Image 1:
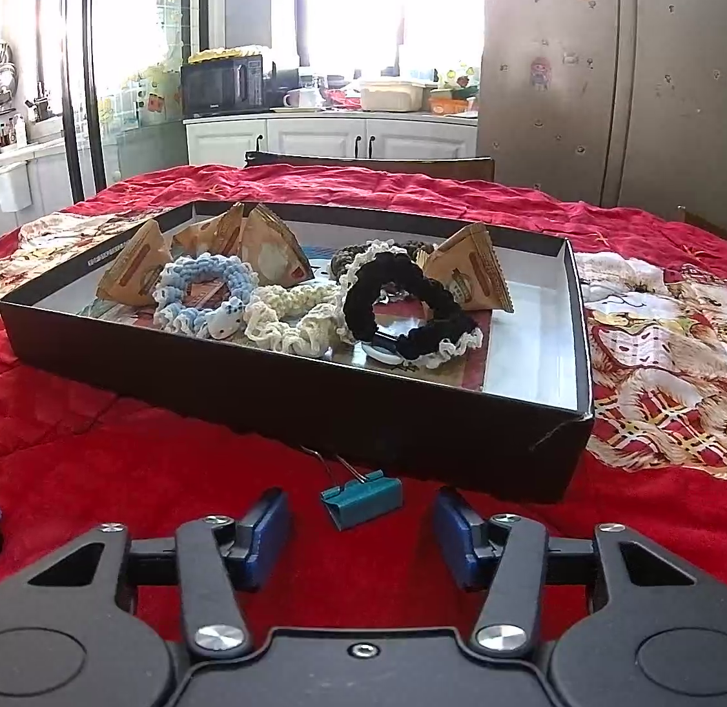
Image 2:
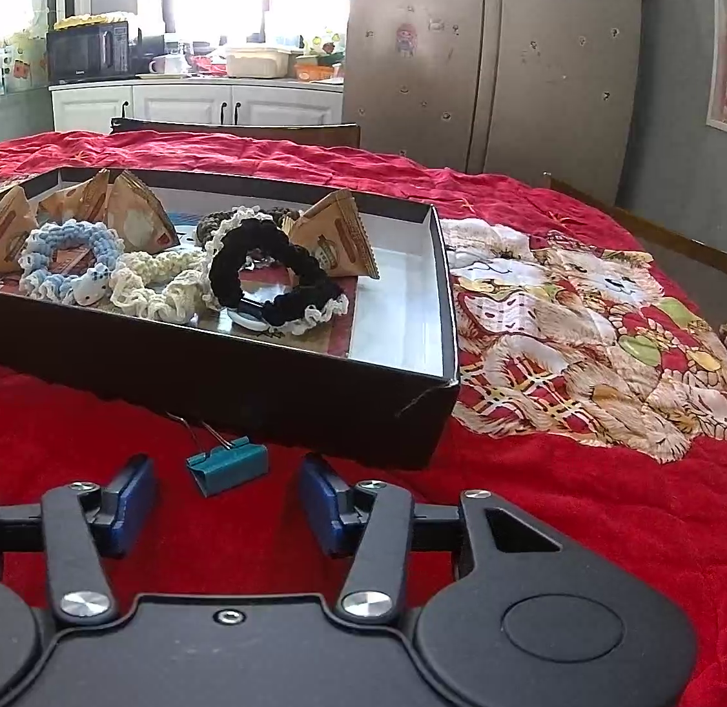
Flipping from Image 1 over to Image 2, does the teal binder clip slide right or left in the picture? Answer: left
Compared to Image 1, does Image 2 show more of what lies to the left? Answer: no
